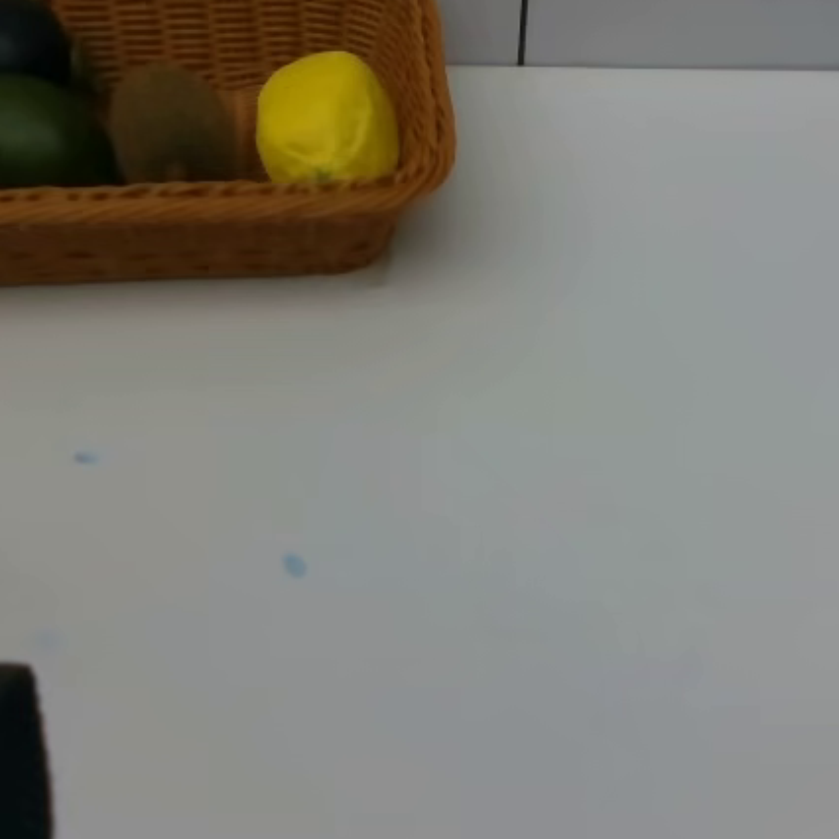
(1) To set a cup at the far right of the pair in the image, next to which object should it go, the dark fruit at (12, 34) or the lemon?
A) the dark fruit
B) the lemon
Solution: B
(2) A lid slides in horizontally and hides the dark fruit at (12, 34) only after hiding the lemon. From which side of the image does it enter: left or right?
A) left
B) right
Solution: B
